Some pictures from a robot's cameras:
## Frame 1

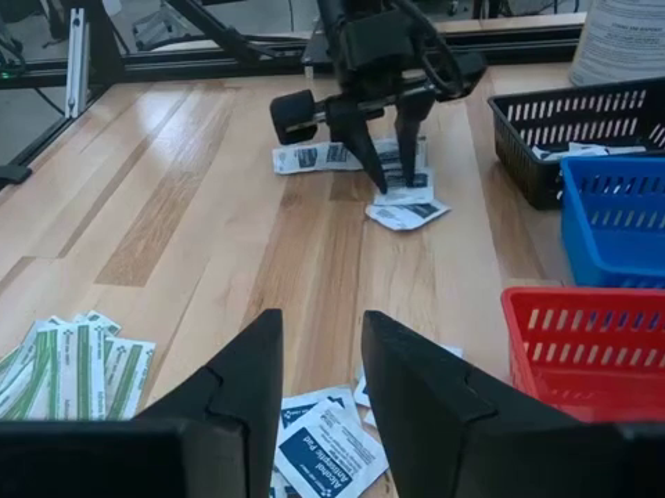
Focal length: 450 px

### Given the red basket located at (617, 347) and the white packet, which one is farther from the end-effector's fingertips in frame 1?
white packet

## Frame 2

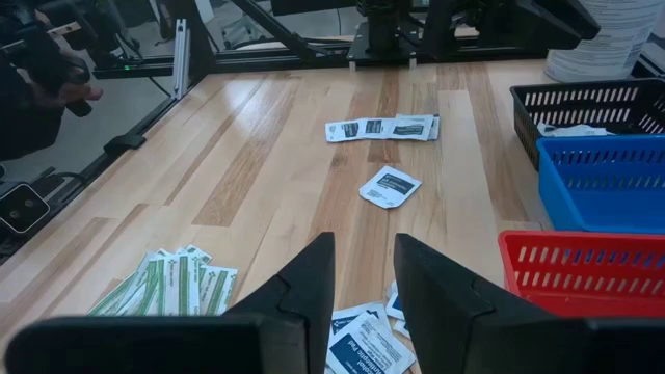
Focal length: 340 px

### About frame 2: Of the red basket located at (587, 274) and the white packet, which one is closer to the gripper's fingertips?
red basket

